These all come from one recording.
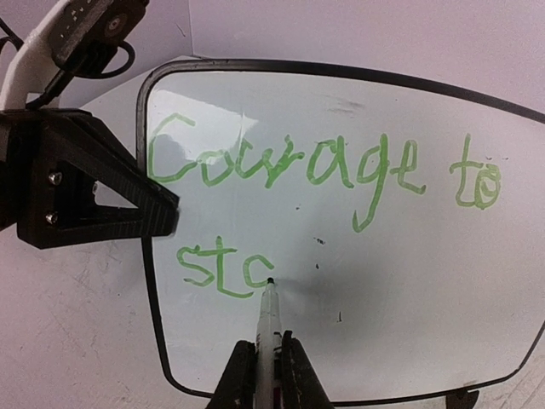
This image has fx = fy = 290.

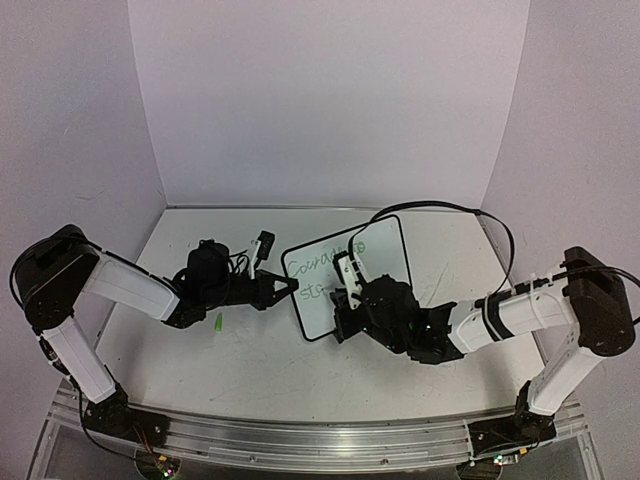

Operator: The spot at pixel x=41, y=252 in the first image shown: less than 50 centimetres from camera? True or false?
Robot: True
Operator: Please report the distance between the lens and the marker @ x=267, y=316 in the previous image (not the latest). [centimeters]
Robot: 10.8 centimetres
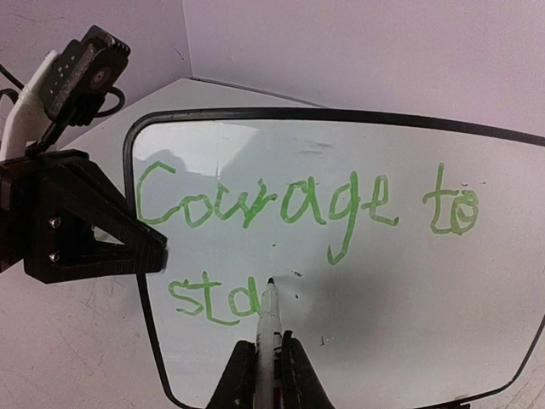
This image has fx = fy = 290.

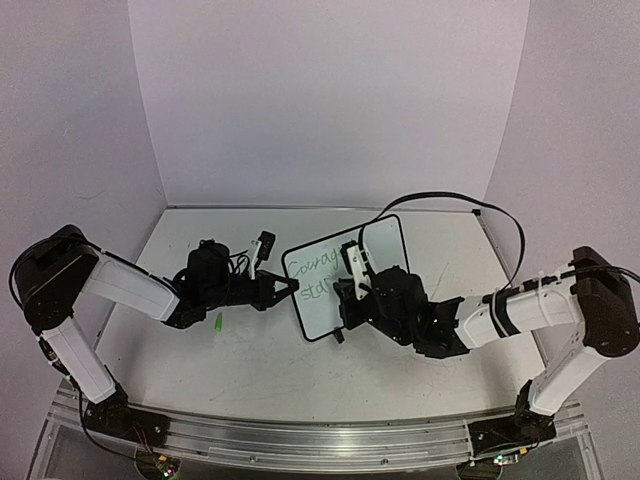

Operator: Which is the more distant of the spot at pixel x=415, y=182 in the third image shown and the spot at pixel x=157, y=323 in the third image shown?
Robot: The spot at pixel x=157, y=323 in the third image shown
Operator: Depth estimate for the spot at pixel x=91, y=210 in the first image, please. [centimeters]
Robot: 13.7 centimetres
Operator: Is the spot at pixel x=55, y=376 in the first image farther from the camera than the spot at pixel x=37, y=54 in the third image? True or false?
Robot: False
